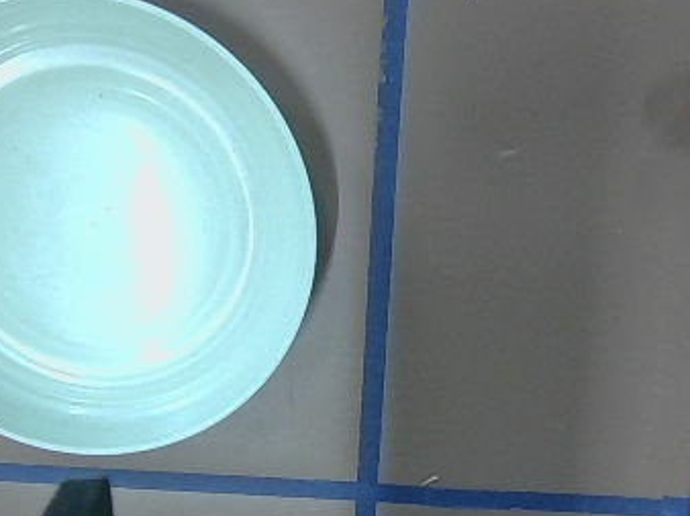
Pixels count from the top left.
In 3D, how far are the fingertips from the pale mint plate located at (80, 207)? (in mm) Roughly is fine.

My estimate: 282 mm.

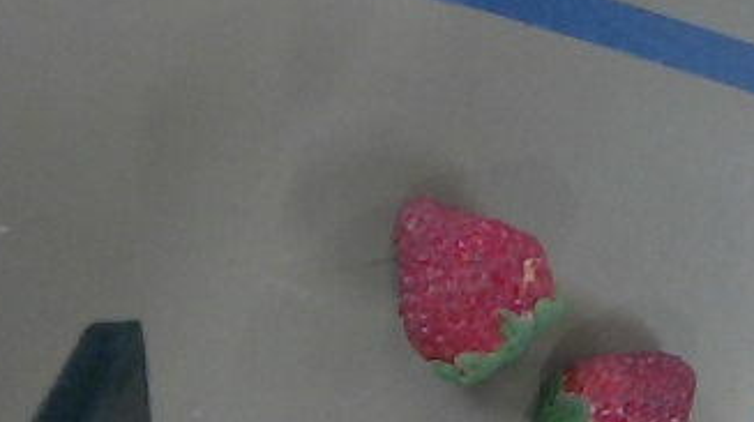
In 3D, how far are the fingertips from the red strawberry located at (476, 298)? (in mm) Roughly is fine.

My estimate: 43 mm.

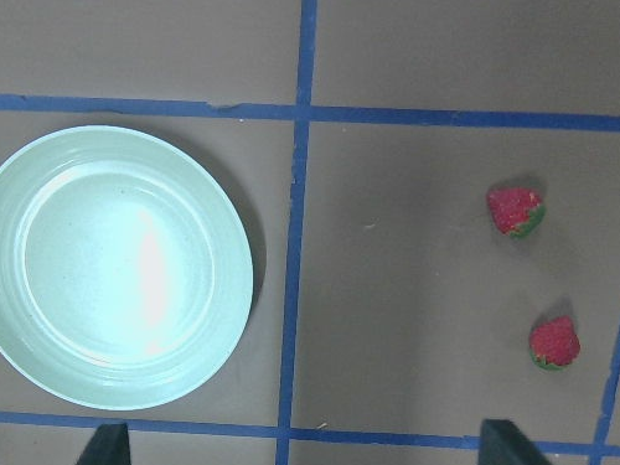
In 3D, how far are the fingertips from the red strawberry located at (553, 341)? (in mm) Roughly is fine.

My estimate: 298 mm.

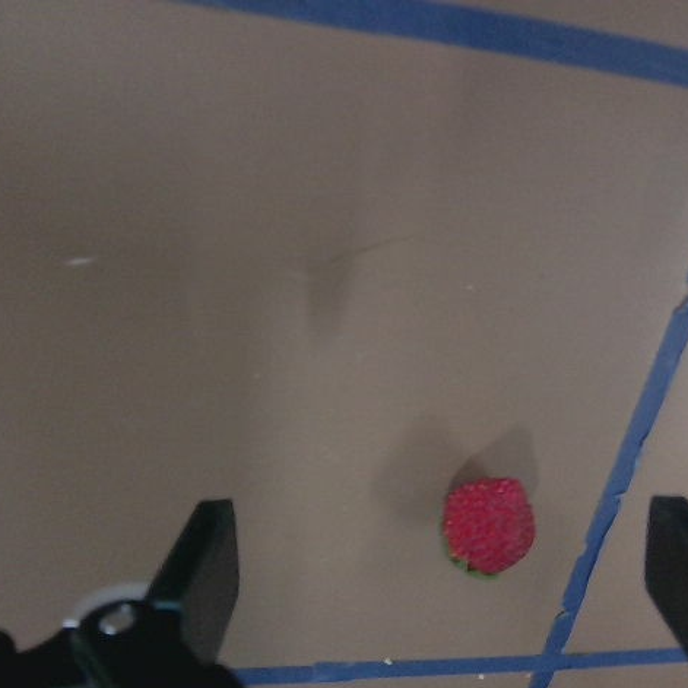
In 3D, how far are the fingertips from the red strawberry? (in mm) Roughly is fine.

My estimate: 71 mm.

